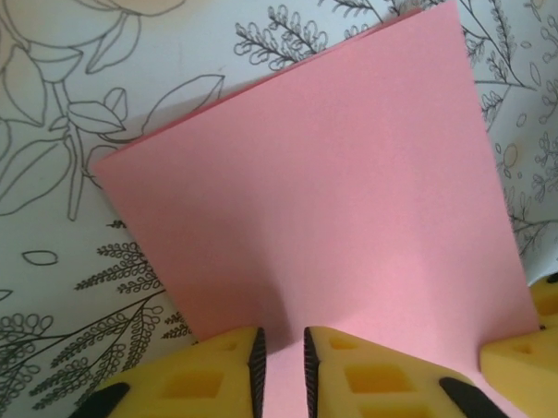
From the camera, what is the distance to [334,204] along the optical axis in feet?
0.303

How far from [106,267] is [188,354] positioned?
0.024 metres

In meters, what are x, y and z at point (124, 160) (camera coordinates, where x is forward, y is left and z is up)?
(0.069, 0.030, 0.009)

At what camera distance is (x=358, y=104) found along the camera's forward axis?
90 mm

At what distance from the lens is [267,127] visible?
0.081m

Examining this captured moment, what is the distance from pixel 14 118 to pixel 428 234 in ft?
0.338

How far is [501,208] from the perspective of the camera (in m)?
0.114

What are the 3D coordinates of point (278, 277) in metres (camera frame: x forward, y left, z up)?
(0.089, 0.000, -0.017)

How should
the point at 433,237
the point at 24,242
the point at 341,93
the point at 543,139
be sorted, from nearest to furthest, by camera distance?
the point at 24,242
the point at 341,93
the point at 433,237
the point at 543,139

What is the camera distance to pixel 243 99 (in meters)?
0.078

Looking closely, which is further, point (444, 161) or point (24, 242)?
point (444, 161)

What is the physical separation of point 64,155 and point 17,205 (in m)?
0.012

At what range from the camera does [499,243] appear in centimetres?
11.7

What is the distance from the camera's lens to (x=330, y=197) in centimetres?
9.1

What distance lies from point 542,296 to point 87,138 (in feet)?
0.498

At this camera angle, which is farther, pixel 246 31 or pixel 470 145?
pixel 470 145

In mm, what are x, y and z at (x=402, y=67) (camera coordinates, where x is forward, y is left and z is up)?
(93, -32, 37)

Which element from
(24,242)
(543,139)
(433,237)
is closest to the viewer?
(24,242)

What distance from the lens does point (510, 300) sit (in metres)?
0.122

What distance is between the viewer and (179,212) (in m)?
0.076

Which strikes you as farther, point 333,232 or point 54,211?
point 333,232

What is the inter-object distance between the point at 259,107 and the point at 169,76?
2.0cm
